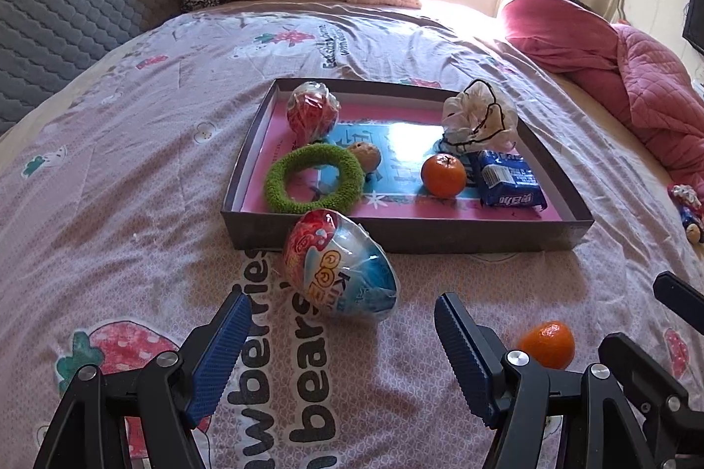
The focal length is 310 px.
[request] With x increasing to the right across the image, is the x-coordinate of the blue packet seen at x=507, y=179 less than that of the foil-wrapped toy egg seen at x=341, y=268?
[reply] no
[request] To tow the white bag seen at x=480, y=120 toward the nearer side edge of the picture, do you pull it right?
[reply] yes
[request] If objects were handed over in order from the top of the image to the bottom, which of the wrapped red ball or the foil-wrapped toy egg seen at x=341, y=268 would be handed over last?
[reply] the foil-wrapped toy egg
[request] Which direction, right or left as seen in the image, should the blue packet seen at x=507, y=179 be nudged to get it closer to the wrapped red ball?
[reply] left
